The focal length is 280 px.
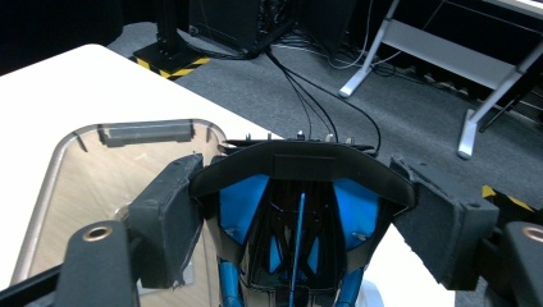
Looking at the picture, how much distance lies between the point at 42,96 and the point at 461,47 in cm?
189.8

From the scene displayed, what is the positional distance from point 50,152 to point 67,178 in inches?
7.63

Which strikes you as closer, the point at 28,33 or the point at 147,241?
the point at 147,241

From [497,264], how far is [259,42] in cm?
191.2

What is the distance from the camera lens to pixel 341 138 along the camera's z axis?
1.462 m

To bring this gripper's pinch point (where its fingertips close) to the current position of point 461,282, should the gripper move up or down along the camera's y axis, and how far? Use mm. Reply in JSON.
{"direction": "down", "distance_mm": 25}

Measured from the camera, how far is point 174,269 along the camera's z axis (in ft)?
0.230

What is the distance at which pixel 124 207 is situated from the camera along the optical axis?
1.175 ft

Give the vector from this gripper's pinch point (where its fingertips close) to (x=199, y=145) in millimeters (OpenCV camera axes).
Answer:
(-95, -16, 221)

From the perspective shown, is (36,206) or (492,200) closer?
(36,206)

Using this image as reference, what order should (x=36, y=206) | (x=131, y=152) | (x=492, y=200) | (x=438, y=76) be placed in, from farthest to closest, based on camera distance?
(x=438, y=76), (x=492, y=200), (x=131, y=152), (x=36, y=206)

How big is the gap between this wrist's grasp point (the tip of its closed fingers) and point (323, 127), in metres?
1.428

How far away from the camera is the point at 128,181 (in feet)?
1.139

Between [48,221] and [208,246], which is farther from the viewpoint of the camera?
[208,246]

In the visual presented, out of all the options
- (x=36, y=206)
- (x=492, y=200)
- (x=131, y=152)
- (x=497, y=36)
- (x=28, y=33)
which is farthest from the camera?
(x=497, y=36)

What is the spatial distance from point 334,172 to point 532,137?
91.86 inches

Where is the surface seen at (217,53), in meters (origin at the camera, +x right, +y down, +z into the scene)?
(-0.348, -0.648, 1.792)

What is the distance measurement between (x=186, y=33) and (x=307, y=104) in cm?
97.0

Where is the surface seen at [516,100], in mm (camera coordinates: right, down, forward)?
(1493, -322, 1679)

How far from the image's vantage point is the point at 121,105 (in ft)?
1.613

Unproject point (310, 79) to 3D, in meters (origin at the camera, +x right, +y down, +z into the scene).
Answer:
(0.254, -0.472, 1.786)

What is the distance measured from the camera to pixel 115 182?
0.336m

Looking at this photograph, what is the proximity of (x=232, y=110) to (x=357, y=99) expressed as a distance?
0.788 meters

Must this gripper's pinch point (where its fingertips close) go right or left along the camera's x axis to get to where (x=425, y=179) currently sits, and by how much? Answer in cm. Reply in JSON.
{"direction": "right", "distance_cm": 3.5}

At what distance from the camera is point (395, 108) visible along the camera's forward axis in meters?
1.720

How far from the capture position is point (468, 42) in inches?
62.92

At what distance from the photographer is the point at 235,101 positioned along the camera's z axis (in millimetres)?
1534
